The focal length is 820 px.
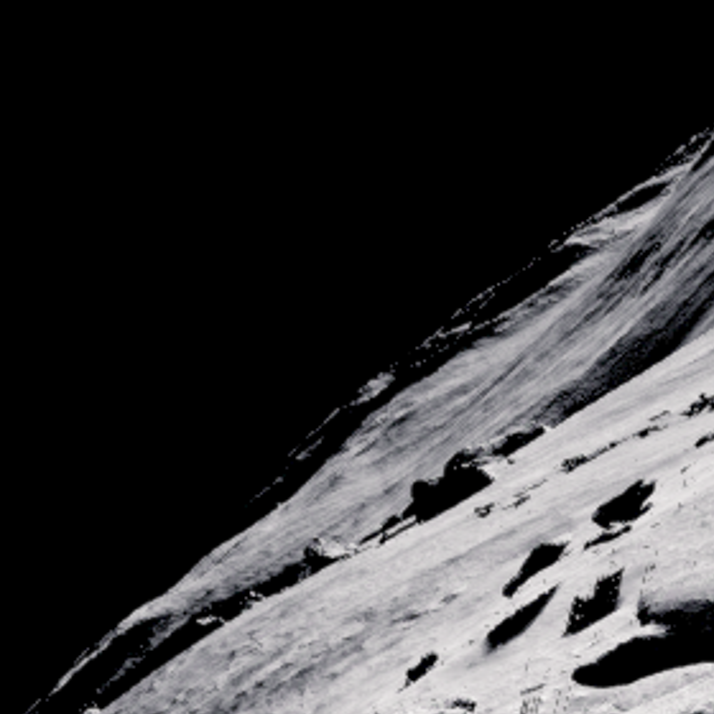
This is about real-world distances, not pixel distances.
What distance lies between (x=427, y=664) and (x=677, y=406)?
1280 inches

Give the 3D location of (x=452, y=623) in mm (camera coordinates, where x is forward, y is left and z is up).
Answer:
(15219, -1795, -5161)

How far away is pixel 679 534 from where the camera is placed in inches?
312

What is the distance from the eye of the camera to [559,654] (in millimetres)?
6216

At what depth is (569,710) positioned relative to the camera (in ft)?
14.8

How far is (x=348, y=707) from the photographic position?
14.0 metres

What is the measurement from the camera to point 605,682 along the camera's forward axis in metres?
4.02

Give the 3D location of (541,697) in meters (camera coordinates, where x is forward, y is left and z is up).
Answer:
(4.90, -1.17, -2.20)

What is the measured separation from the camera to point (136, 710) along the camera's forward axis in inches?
1937

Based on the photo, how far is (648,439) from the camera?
30.4 meters

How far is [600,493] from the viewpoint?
20.4m

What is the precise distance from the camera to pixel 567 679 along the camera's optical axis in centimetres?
502

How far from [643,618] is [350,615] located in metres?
23.5

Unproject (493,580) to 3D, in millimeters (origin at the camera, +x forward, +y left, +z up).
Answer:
(17012, -2899, -4818)

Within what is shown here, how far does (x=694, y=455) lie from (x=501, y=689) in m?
13.2
